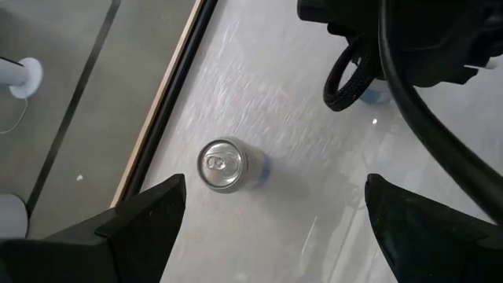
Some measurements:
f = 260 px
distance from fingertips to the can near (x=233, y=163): 16.5 cm.
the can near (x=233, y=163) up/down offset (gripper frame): Down: 5.8 cm.
